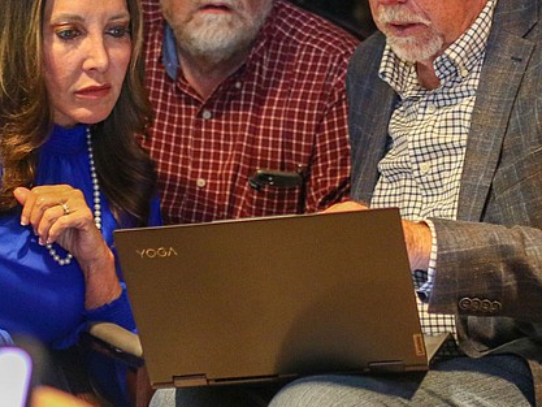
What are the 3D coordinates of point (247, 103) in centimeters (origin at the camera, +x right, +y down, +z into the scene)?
(-5, -23, 299)

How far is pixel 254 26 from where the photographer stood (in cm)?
306

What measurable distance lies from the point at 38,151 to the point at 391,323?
922 millimetres

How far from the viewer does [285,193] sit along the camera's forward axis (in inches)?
114

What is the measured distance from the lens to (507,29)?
92.1 inches

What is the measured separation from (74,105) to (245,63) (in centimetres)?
54

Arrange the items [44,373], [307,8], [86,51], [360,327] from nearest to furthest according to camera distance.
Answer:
[44,373] → [360,327] → [86,51] → [307,8]

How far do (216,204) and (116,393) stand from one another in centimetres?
49

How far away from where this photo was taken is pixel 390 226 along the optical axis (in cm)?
193

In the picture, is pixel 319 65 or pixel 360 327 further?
pixel 319 65

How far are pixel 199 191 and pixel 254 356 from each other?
0.89 m

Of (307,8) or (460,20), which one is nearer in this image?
(460,20)

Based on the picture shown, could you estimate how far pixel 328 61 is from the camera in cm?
298

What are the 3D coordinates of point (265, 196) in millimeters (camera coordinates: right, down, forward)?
(-12, -14, 2907)

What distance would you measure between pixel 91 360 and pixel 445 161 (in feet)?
2.75

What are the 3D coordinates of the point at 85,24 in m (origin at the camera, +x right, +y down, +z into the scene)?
(-0.38, -0.36, 2.62)

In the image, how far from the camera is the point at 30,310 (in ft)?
8.22

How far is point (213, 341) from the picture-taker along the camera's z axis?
2089 mm

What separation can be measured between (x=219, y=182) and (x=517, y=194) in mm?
889

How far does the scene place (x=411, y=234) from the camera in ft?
6.81

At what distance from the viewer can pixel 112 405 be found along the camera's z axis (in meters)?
2.67

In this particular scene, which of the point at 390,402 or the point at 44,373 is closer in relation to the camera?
the point at 44,373

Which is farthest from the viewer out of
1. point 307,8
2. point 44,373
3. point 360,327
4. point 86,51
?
point 307,8
